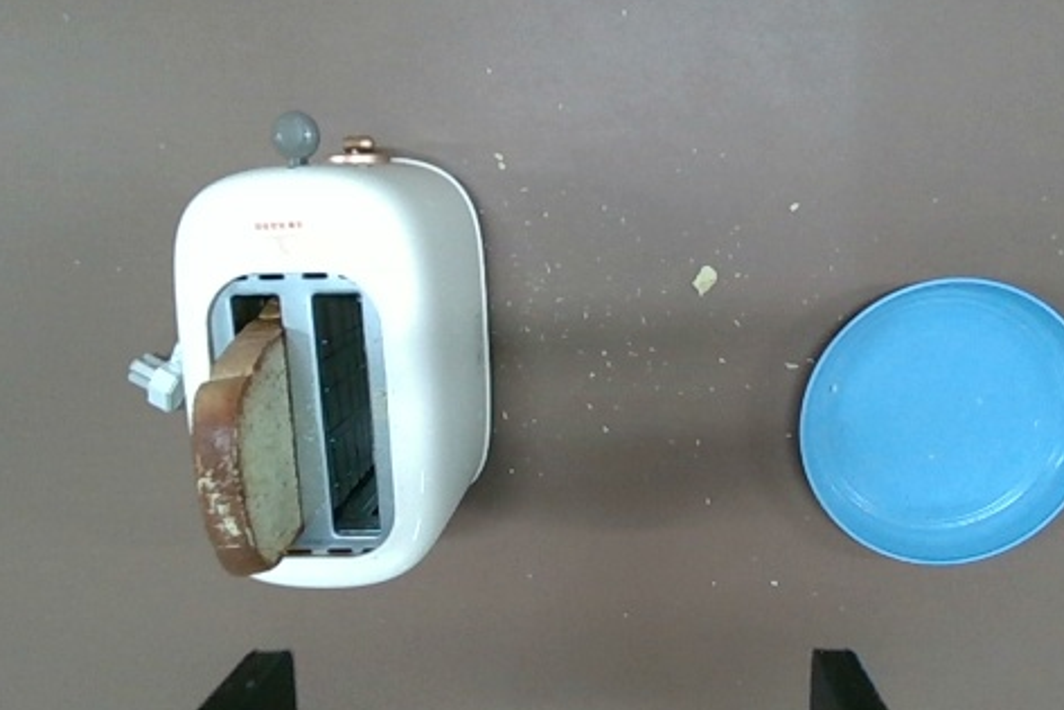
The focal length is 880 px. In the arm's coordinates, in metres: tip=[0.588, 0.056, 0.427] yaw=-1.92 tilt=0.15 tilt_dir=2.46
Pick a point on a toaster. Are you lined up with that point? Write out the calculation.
Toaster: at (334, 375)
Spot straight below the gripper: (626, 285)
Error right in the picture ≈ -0.157 m
Error up in the picture ≈ -0.026 m
Picture right, in the arm's axes = (cos(yaw), sin(yaw)) = (cos(-1.92), sin(-1.92)) = (-0.342, -0.940)
Picture up, in the arm's axes = (-sin(yaw), cos(yaw)) = (0.940, -0.342)
Move = error right × picture right + error up × picture up = -0.157 × (-0.342, -0.940) + (-0.026) × (0.940, -0.342) = (0.029, 0.156) m
Goal = tip + move = (0.588, 0.056) + (0.029, 0.156) = (0.617, 0.212) m
Distance to move = √(0.029² + 0.156²) = 0.159 m
Lined up (within 0.02 m)? 0.159 ≥ 0.02, so no
